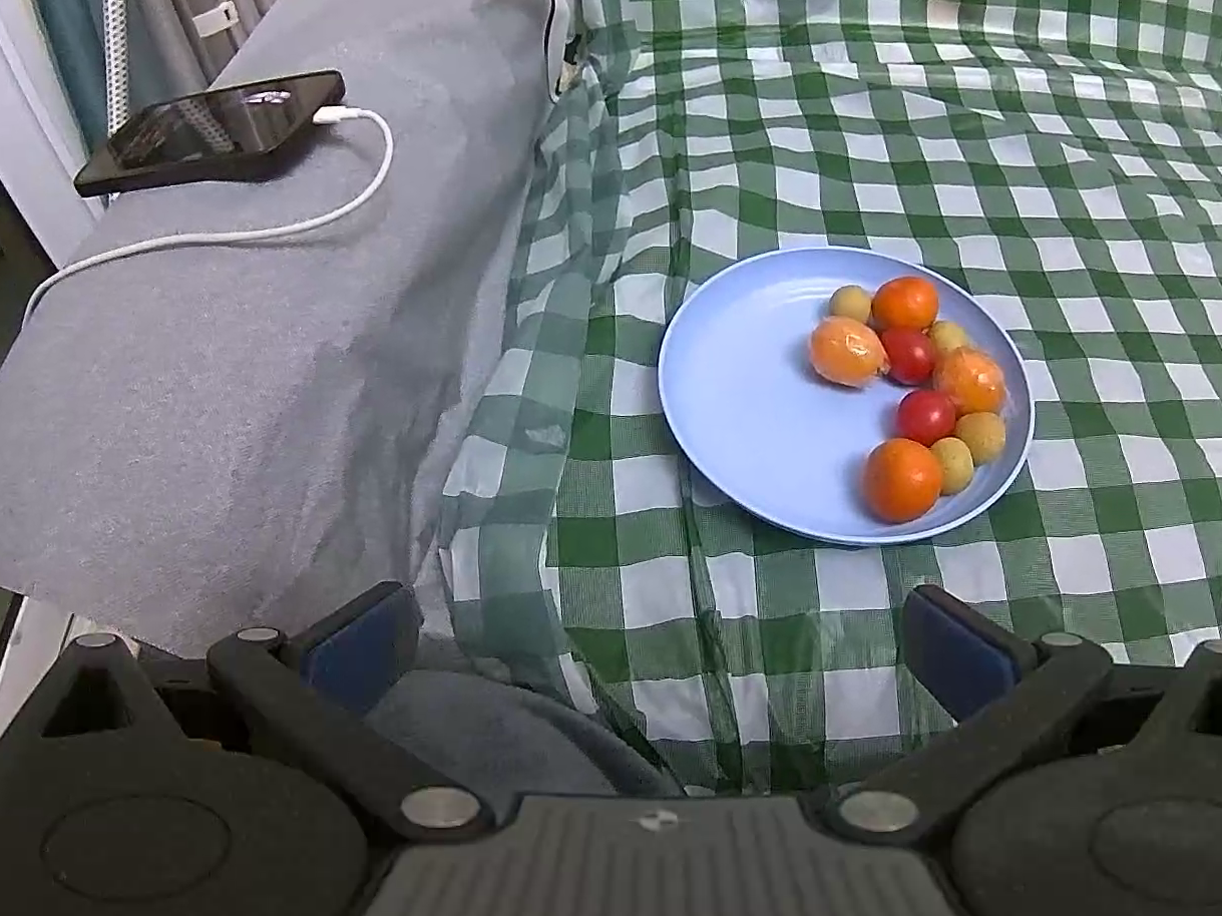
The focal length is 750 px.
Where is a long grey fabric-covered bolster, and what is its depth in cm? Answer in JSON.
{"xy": [209, 440], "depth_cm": 23.0}
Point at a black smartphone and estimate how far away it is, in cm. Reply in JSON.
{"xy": [236, 132], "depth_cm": 29.7}
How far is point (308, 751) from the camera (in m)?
0.065
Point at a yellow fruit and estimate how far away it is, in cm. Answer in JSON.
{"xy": [982, 431], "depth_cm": 34.7}
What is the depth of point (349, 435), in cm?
28.4
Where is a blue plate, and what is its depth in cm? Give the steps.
Location: (782, 440)
Edge pixels: (663, 338), (1026, 453)
Apparent span = √((1026 − 663)² + (453 − 338)²) = 381 px
Real span ≈ 19.8 cm
Depth = focal length × real span ÷ apparent span = 750 × 19.8 ÷ 381 = 39.0 cm
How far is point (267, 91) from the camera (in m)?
0.320
